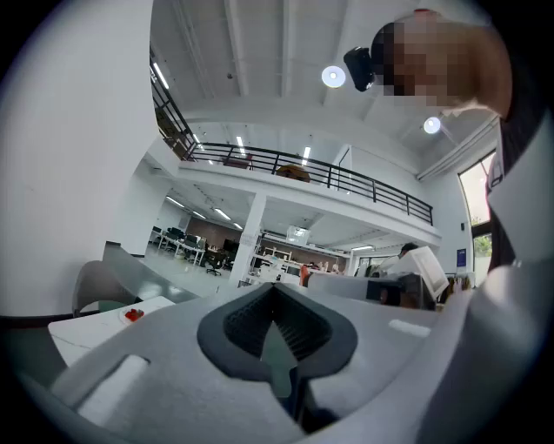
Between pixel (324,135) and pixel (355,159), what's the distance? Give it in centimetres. 122
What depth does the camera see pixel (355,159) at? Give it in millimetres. 3524
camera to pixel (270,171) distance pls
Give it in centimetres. 301
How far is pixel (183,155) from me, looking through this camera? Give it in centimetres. 286
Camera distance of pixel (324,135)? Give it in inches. 130
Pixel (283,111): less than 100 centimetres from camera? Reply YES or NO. NO
